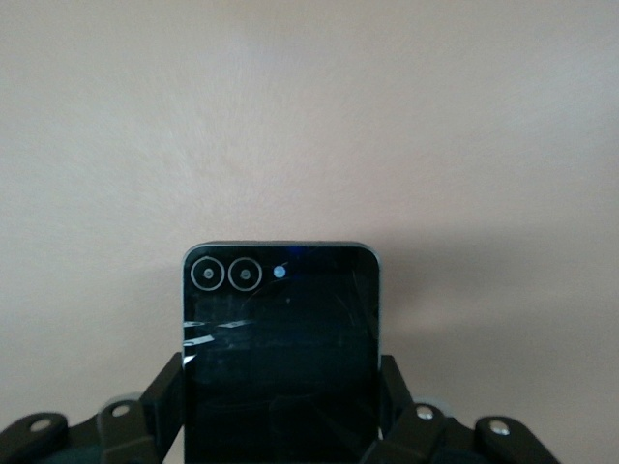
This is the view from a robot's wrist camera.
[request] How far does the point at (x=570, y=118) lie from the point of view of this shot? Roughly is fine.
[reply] ~0.20 metres
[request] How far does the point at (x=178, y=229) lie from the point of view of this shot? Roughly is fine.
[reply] ~0.20 metres
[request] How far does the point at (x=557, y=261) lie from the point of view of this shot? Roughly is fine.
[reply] ~0.20 metres
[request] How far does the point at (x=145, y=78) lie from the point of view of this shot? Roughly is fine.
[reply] ~0.19 metres
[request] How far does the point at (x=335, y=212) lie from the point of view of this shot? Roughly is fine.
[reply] ~0.20 metres
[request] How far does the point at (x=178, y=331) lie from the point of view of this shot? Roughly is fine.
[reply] ~0.20 metres
